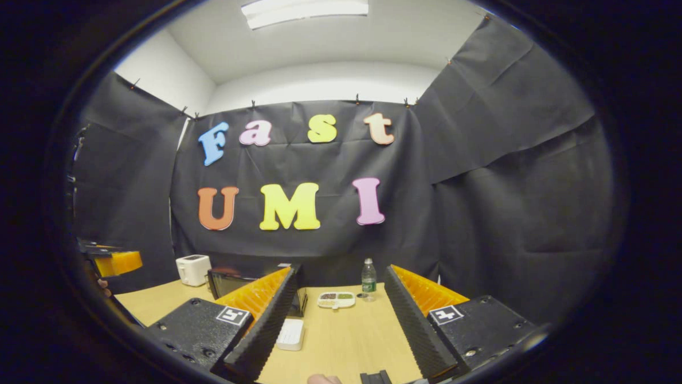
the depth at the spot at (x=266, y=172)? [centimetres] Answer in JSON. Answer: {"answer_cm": 107.3}
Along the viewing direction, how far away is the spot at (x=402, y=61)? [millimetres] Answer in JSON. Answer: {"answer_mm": 1740}
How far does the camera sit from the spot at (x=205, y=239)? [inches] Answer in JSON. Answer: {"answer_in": 35.3}
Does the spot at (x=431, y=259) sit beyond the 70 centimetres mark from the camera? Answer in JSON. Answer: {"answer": true}
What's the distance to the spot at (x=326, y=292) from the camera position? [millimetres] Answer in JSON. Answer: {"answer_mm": 793}
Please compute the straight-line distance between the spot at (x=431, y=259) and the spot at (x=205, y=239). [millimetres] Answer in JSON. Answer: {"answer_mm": 1404}
